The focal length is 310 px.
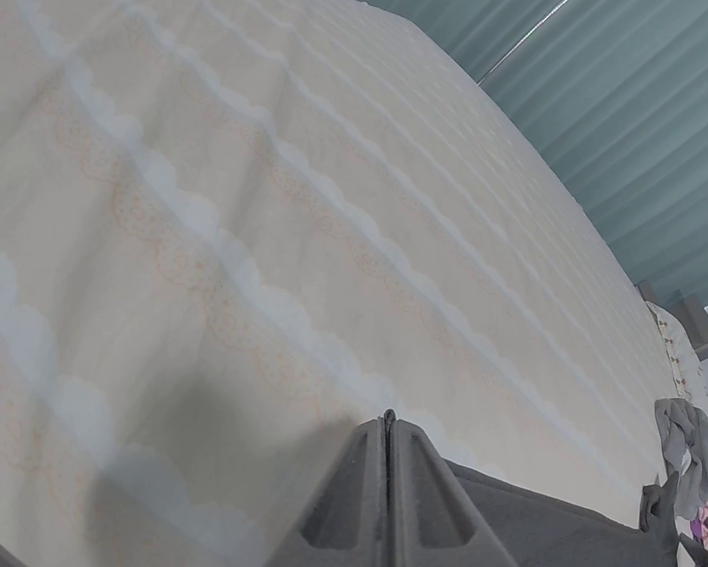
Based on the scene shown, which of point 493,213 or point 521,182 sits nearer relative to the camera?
point 493,213

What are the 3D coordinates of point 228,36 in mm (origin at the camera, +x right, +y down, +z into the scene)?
(-108, -197, 202)

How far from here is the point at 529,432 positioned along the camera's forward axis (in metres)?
0.18

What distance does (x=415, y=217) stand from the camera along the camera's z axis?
8.59 inches

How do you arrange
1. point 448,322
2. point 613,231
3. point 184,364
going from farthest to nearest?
point 613,231 > point 448,322 > point 184,364

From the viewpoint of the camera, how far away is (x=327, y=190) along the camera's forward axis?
0.584 feet

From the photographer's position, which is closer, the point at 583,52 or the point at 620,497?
the point at 620,497

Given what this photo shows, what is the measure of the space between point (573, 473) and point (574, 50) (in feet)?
4.97

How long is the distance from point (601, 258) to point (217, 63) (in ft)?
3.02

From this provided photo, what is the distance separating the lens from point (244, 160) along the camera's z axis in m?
0.15

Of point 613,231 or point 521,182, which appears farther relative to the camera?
point 613,231

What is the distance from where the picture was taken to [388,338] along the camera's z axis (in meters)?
0.15

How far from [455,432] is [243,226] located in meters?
0.14

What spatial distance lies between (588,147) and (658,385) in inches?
42.78

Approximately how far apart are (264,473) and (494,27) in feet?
5.25

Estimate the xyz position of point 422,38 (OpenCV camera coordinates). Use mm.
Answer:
(187, -727, 748)

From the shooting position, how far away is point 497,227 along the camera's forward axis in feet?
0.99

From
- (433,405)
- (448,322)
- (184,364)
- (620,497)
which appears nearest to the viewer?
(184,364)

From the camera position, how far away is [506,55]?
1039 mm

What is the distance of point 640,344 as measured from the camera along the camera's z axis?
1.781 feet

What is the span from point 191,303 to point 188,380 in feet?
0.09

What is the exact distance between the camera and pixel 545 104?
3.516 feet

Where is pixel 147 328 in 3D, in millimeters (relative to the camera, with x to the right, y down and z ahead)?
(-70, 15, 95)
